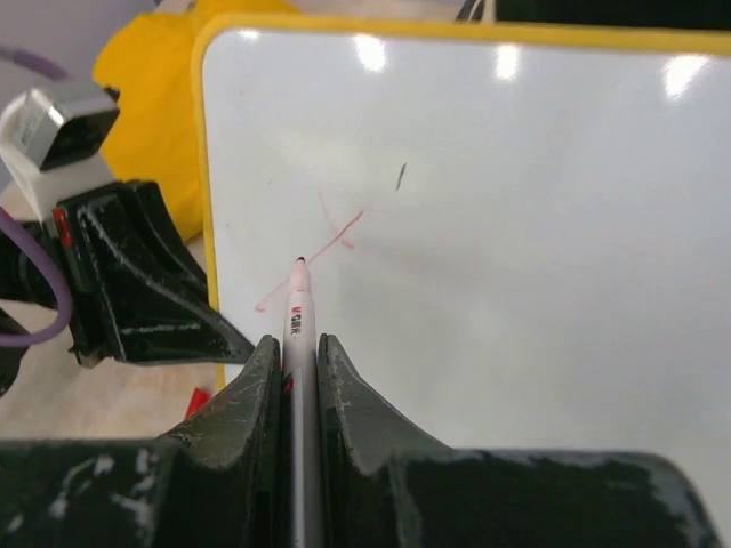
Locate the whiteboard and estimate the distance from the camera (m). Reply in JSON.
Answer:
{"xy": [564, 263], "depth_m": 0.190}

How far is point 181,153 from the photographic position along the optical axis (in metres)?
0.466

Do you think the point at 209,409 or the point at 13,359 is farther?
the point at 13,359

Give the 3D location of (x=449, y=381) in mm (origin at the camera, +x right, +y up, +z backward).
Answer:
(38, -50, -235)

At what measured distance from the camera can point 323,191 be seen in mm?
216

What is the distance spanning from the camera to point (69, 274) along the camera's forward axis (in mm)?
258

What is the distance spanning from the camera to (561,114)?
0.557 feet

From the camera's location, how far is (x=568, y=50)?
161 millimetres

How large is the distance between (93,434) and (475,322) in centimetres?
34.8

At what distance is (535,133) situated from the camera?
17.5 centimetres

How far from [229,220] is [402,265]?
92mm

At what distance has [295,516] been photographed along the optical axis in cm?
8.4

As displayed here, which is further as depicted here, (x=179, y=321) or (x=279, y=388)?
(x=179, y=321)

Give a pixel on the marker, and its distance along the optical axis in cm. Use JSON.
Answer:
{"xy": [297, 311], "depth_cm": 15.6}

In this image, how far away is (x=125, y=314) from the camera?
271mm

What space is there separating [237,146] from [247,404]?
0.163m

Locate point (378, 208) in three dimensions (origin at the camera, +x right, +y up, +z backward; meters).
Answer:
(0.005, 0.028, -0.210)

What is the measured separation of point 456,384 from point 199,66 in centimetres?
18.6

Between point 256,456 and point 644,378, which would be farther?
point 644,378
